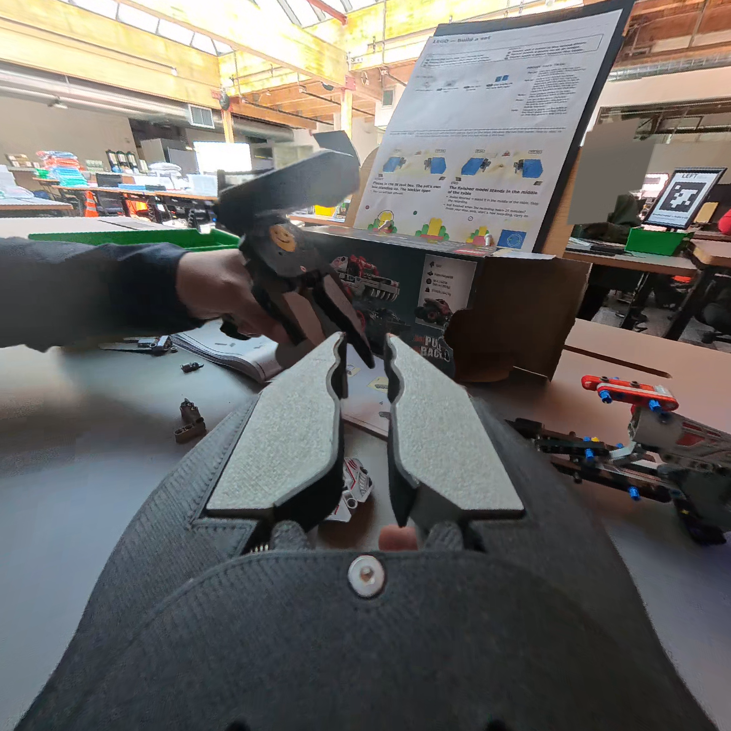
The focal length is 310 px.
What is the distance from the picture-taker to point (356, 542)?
0.192 meters

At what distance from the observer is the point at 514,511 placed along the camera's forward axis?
6.4 centimetres

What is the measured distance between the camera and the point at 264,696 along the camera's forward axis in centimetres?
3.8

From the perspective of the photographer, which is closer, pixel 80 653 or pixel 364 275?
pixel 80 653

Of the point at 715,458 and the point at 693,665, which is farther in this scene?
the point at 715,458

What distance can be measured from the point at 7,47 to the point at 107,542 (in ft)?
25.484

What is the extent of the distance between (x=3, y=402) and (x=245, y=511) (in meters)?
0.390

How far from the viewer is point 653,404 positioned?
184mm

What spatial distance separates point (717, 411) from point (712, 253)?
138.7 centimetres

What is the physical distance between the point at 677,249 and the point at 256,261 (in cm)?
202.3

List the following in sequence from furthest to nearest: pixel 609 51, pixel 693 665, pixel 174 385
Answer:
pixel 609 51
pixel 174 385
pixel 693 665

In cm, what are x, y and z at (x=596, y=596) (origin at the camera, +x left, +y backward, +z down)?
(-3.8, -5.1, 3.9)

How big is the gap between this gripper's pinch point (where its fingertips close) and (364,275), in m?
0.242

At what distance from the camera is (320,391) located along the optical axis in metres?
0.097

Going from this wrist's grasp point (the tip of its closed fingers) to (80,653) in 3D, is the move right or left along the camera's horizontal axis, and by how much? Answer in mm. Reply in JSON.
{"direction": "left", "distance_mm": 41}

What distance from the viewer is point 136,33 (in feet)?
16.366

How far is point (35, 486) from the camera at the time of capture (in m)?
0.215

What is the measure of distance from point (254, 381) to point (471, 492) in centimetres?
31.1

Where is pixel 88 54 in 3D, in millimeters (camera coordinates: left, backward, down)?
(4326, -4790, -4861)

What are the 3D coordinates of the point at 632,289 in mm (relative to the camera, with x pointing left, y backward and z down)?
(-1221, -1404, -349)

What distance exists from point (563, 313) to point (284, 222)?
29.8 cm

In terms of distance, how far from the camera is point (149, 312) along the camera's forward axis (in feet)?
0.927

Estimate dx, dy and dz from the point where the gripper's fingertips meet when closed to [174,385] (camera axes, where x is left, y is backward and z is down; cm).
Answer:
(20.4, -17.4, 3.5)

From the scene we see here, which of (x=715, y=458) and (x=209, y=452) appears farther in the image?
(x=715, y=458)

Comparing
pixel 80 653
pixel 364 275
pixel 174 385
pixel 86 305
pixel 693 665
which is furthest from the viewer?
pixel 364 275

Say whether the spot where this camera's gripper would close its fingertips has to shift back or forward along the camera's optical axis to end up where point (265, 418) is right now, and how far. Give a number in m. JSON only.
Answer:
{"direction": "back", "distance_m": 0.067}

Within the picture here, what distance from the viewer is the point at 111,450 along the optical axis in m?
0.246
